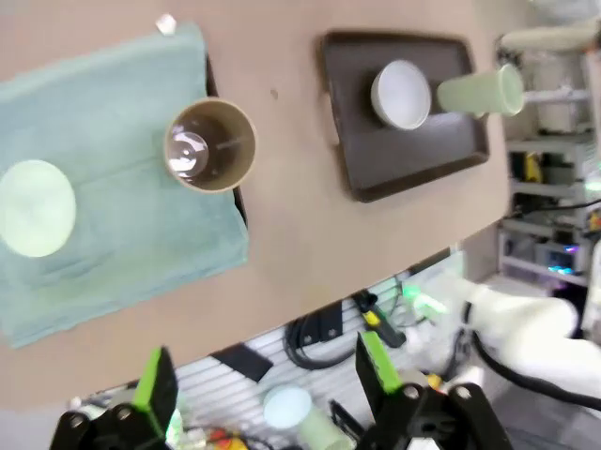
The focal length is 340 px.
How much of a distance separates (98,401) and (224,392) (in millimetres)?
277

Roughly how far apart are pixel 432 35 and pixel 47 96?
0.657 meters

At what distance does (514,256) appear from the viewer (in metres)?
2.343

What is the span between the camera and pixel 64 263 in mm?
383

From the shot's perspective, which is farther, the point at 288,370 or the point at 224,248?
the point at 288,370

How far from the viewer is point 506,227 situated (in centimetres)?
202.4

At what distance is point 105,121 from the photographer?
1.244 feet

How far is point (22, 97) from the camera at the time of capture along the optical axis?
0.314m

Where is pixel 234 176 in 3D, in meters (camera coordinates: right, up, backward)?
(-0.058, 0.054, -0.328)

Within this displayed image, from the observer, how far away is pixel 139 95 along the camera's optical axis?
389 millimetres

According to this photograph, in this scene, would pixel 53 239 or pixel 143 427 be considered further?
pixel 53 239

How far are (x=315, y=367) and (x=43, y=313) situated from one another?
1.938ft

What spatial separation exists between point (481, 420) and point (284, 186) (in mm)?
451

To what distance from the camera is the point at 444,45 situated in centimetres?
59.1

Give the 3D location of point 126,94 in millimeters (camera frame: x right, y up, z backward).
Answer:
(-217, 179, -381)

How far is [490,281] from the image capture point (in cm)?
209.8

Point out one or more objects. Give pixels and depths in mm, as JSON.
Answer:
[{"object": "brown cup", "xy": [211, 144], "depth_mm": 442}]

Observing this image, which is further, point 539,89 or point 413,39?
point 539,89
